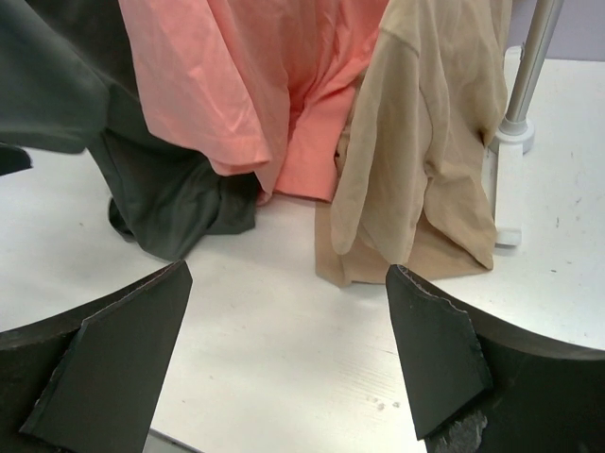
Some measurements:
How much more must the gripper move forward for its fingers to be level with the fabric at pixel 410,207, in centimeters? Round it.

Roughly 13 centimeters.

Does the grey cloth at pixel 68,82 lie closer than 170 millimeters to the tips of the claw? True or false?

False

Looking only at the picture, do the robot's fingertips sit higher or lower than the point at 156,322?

In the picture, the robot's fingertips appear higher than the point at 156,322.

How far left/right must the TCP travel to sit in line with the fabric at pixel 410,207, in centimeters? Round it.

For the fabric at pixel 410,207: 10 centimeters right.

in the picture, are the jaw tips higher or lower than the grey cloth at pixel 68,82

The jaw tips are lower in the picture.

